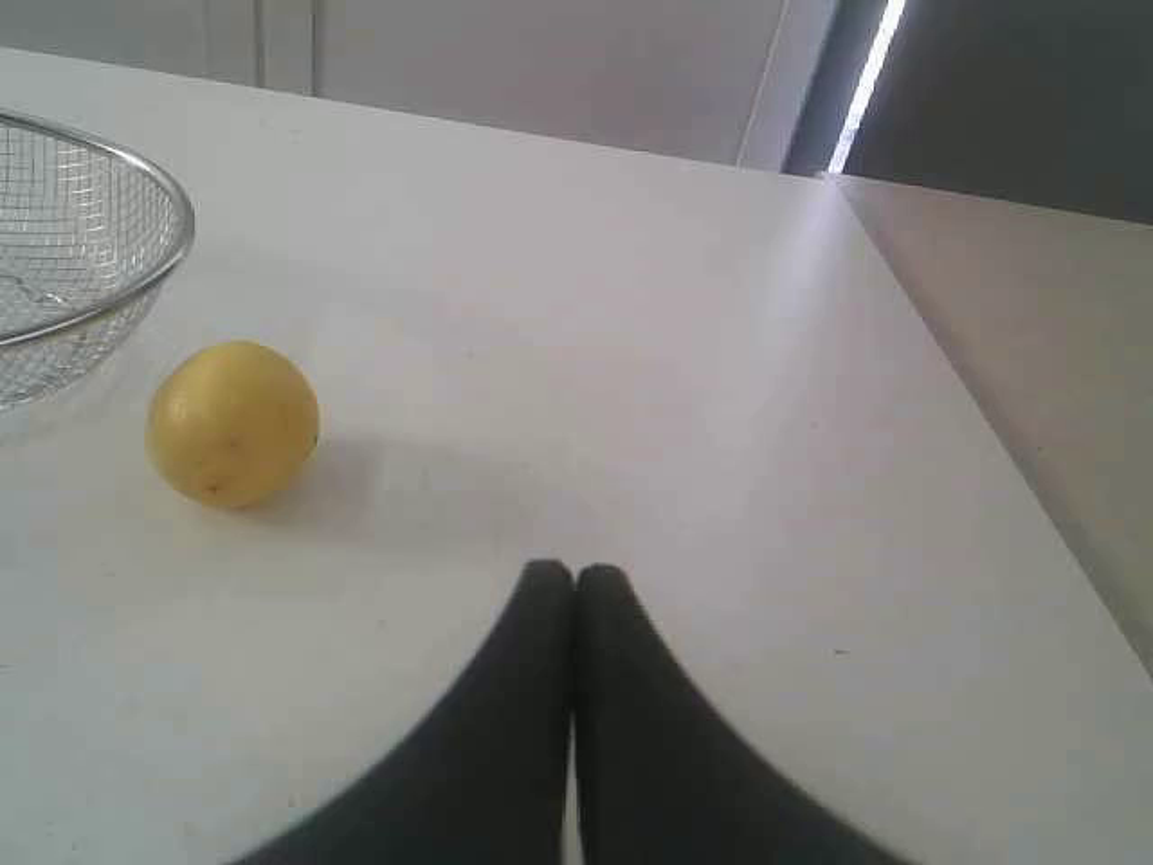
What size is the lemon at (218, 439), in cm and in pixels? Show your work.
Actual size ≈ 6.0 cm
Edges: (172, 486), (293, 365)
Size in pixels = √((293 − 172)² + (486 − 365)²) = 171 px
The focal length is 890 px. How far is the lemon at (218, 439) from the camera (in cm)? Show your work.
Distance from the camera = focal length × actual size / size in pixels = 890 × 6.0 / 171 = 31.2 cm
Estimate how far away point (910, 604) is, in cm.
36.0
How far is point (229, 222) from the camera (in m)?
0.516
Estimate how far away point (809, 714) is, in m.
0.309
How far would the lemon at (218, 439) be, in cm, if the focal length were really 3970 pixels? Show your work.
Distance from the camera = focal length × actual size / size in pixels = 3970 × 6.0 / 171 = 139.3 cm
